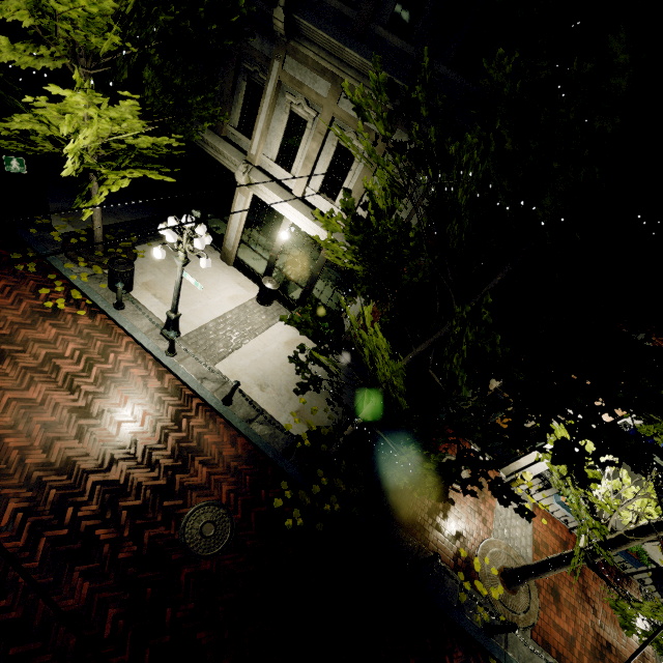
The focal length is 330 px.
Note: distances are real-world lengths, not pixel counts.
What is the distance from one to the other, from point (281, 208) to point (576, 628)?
44.6 ft

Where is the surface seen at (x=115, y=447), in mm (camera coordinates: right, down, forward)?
(-4482, 2397, 6879)

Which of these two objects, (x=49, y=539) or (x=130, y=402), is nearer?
(x=49, y=539)

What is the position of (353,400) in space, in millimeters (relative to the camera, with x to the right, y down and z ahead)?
(691, 2137, 10281)

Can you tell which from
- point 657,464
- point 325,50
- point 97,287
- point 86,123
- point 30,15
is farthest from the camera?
point 657,464

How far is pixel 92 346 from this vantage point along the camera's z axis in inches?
319

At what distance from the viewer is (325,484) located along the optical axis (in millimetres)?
8031

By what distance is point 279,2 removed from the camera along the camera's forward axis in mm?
7277

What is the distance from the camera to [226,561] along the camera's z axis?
6359 millimetres

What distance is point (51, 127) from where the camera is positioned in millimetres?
5883

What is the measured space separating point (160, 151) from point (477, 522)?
12433 millimetres

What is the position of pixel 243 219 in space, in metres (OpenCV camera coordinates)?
(-2.89, -3.71, 10.94)

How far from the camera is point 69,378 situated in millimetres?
7402

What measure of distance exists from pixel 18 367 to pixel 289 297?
23.6 feet

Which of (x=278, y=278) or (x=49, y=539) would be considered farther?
(x=278, y=278)

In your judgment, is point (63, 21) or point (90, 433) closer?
point (63, 21)

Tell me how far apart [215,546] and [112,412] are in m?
3.61

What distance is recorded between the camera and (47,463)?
6230 mm

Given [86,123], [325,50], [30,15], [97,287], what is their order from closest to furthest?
[30,15] < [86,123] < [325,50] < [97,287]

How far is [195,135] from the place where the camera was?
27.3 ft

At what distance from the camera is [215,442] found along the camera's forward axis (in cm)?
779

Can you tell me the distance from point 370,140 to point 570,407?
7.26 meters

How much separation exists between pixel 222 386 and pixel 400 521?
565 centimetres
